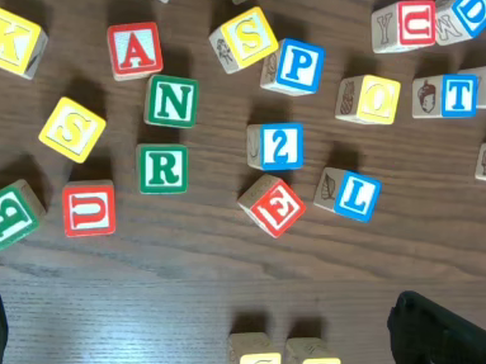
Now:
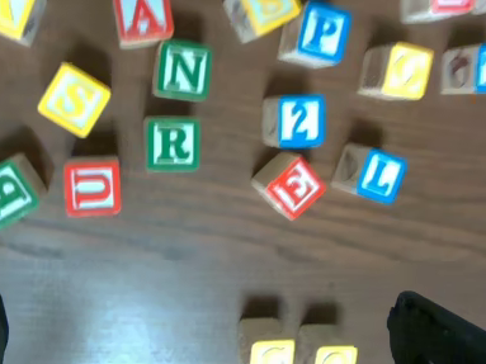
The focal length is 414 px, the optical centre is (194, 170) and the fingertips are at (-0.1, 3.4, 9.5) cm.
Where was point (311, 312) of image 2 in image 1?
[297, 326]
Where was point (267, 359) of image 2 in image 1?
out of view
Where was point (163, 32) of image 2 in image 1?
[153, 66]
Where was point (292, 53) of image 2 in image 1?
[272, 84]
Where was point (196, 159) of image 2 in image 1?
[184, 182]
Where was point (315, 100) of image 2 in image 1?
[294, 127]
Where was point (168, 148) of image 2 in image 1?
[158, 172]
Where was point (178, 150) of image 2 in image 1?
[168, 174]
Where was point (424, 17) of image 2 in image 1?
[393, 48]
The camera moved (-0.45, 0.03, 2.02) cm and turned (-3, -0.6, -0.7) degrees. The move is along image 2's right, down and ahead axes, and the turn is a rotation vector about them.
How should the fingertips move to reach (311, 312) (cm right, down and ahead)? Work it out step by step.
Same point in image 1: (297, 326)
Lens distortion: small
Without the rotation = (297, 326) rotated by (3, 0.6, 0.7) degrees = (298, 303)
Parallax in x = 298 - 311 = -13 px
Pixels from centre = 298 - 194 = 104 px
Depth = (focal length * move right - pixels from centre * move ahead) / parallax = (414 * (-0.45) - 104 * 2.02) / (-13) = (-186.3 - 210.08) / (-13) = -396.38 / (-13) = 30.5 cm
Right of the camera = (x - centre x) * depth / focal length = (311 - 194) * 30.5 / 414 = 8.6 cm
Down from the camera = (y - centre y) * depth / focal length = (312 - 170) * 30.5 / 414 = 10.5 cm
From the fingertips = (right, down, depth) - fingertips = (8.6, 10.5, 30.5) - (-0.1, 3.4, 9.5) = (8.7, 7.1, 21.0) cm
Between the fingers? no
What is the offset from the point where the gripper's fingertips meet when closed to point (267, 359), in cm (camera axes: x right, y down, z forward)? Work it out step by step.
Same point in image 1: out of view, so can't triangulate
Depth by eye ≈ 27.2 cm
Right of the camera = (x - centre x) * depth / focal length = (267 - 194) * 27.2 / 414 = 4.8 cm
Down from the camera = (y - centre y) * depth / focal length = (359 - 170) * 27.2 / 414 = 12.4 cm
From the fingertips = (right, down, depth) - fingertips = (4.8, 12.4, 27.2) - (-0.1, 3.4, 9.5) = (4.9, 9.0, 17.7) cm
Between the fingers? no
